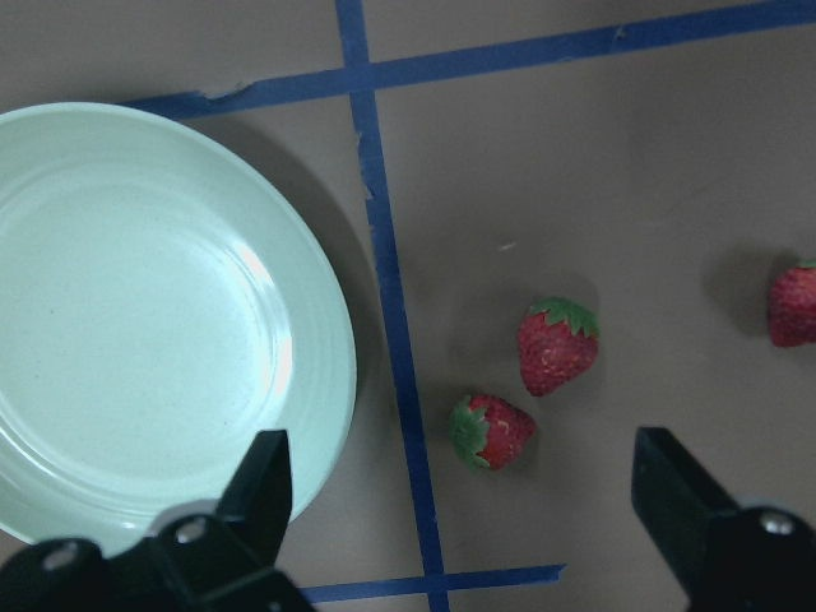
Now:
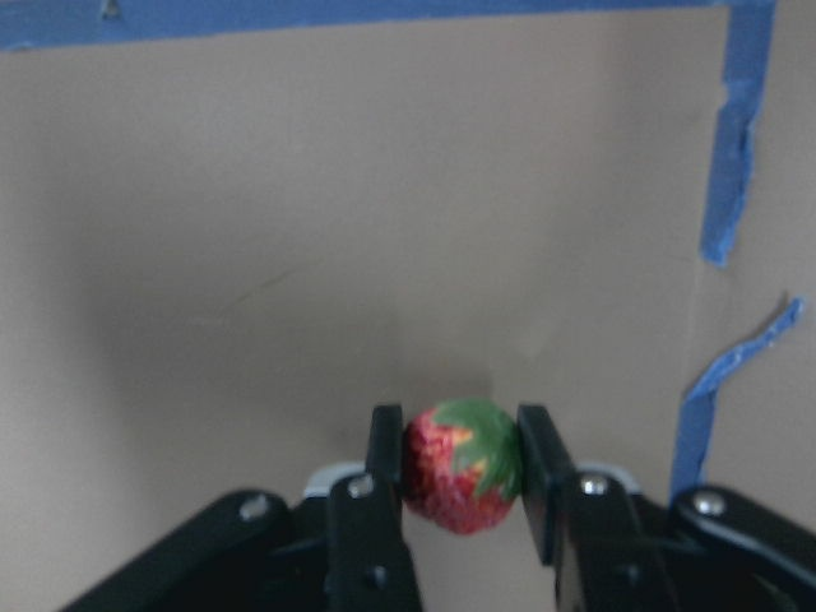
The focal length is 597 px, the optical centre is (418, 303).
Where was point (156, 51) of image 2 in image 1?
[646, 52]
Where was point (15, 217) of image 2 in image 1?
[541, 162]
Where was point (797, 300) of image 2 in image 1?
out of view
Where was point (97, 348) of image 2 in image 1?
[576, 247]
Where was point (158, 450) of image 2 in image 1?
[604, 318]
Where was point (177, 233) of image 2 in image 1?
[641, 165]
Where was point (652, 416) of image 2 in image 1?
out of view
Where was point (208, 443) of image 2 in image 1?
[638, 310]
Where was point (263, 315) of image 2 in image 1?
[688, 215]
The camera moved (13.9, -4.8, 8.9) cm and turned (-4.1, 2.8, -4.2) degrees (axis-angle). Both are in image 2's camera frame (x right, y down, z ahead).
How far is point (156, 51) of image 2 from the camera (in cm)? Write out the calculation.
Same point in image 1: (646, 52)
Lens distortion: small
Corrected for the turn = (646, 52) rotated by (4.1, -2.8, 4.2) degrees = (639, 22)
Disparity in x = 639 - 156 = 483 px
Pixels from centre = 639 - 418 = 221 px
Depth = (focal length × move right - pixels from centre × move ahead) / disparity = (597 × 13.9 - 221 × 8.9) / 483 = (8298.3 - 1966.9) / 483 = 6331.4 / 483 = 13.1 cm
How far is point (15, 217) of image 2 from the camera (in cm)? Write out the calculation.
Same point in image 1: (541, 162)
Lens distortion: small
Corrected for the turn = (541, 162) rotated by (4.1, -2.8, 4.2) degrees = (525, 126)
Disparity in x = 525 - 15 = 510 px
Pixels from centre = 525 - 418 = 107 px
Depth = (focal length × move right - pixels from centre × move ahead) / disparity = (597 × 13.9 - 107 × 8.9) / 510 = (8298.3 - 952.3) / 510 = 7346 / 510 = 14.4 cm
